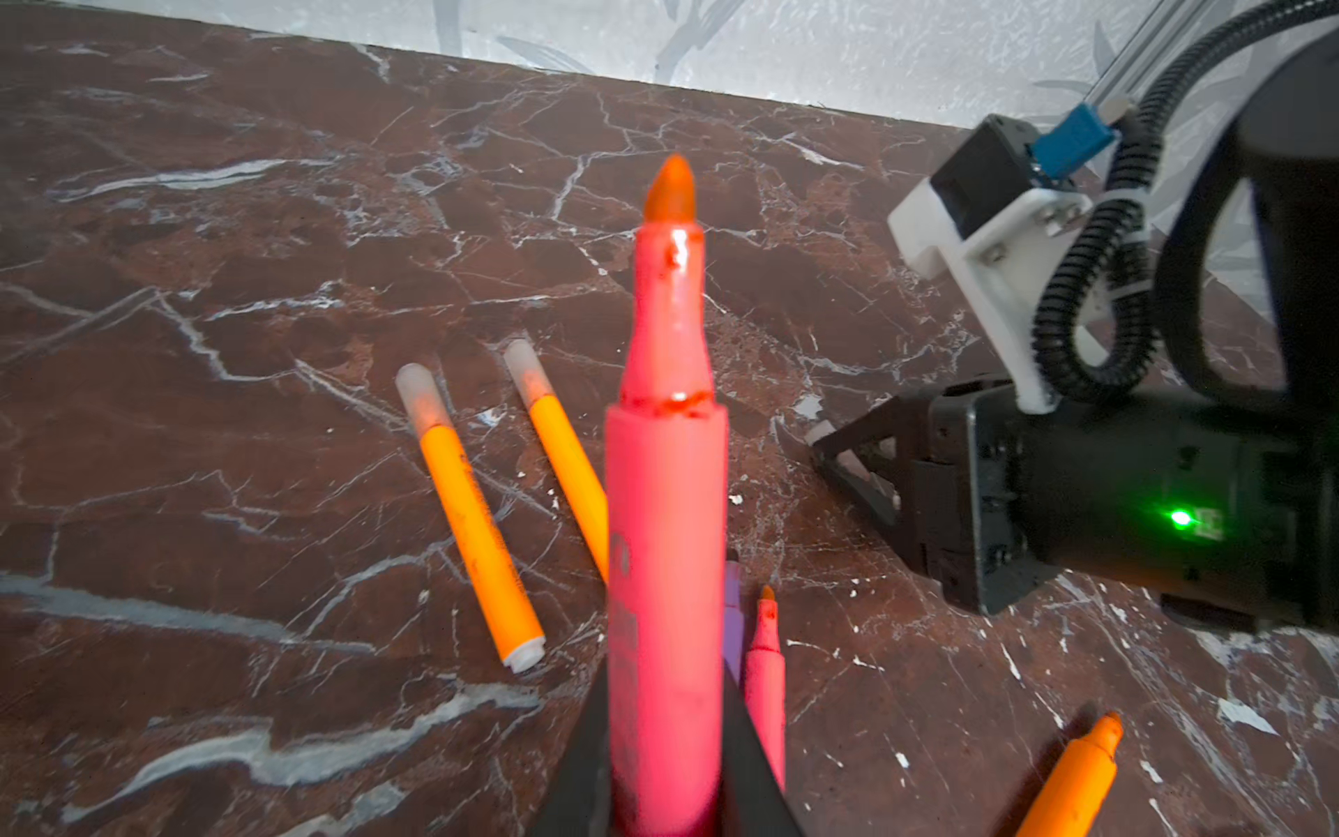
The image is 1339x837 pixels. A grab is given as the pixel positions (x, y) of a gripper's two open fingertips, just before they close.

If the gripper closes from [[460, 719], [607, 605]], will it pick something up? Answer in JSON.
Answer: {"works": false, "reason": "off_balance"}

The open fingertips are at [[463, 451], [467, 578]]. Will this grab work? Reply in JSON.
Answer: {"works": false, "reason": "too_narrow"}

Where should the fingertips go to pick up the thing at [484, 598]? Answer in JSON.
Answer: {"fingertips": [[416, 526], [508, 486]]}

